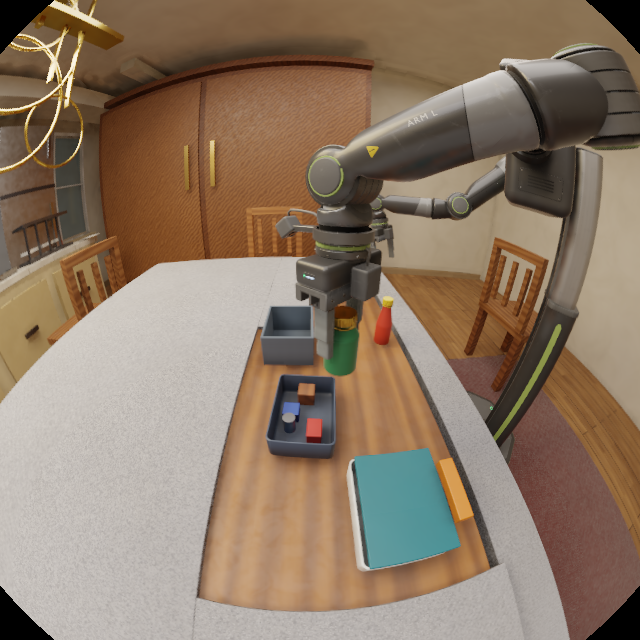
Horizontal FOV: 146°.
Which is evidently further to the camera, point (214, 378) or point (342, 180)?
point (214, 378)

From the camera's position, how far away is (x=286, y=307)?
0.681 metres

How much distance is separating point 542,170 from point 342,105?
2.343 m

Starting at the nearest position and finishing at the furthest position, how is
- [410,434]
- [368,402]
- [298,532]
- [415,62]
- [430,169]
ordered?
[430,169] → [298,532] → [410,434] → [368,402] → [415,62]

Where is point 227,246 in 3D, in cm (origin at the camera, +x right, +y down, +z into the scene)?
(-101.1, -80.4, 253.4)

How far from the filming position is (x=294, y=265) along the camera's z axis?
1.227 meters

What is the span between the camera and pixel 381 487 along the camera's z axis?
279mm

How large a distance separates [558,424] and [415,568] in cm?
177.1

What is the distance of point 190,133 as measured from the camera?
1.862m

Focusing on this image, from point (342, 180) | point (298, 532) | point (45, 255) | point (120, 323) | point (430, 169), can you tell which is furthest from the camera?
point (45, 255)

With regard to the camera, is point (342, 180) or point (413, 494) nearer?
point (342, 180)

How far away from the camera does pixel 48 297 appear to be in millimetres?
1183

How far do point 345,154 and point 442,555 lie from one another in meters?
0.504

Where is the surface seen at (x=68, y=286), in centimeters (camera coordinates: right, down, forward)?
(-131.3, -17.5, 82.7)

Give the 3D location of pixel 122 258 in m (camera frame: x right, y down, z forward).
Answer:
(-2.552, -0.795, 2.466)

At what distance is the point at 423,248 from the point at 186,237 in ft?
10.232

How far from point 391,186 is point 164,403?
3.350 meters

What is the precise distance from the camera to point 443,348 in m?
1.879

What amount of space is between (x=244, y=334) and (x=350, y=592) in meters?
0.632

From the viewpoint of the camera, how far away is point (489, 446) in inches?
14.60

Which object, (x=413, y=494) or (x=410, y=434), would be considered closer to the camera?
(x=413, y=494)

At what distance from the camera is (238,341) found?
644 millimetres

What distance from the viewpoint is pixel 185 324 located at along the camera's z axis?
0.709m
